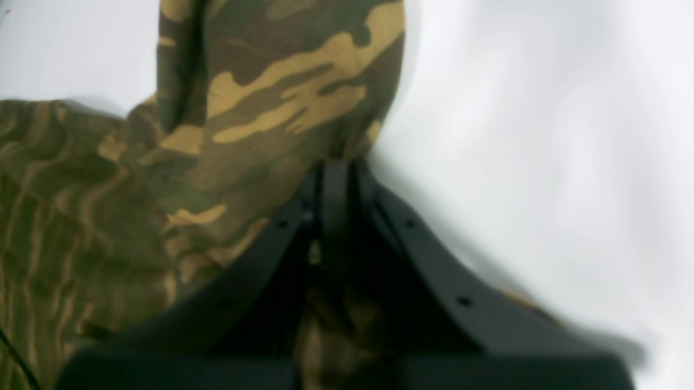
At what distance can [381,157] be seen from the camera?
109mm

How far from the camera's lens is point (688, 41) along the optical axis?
0.078 m
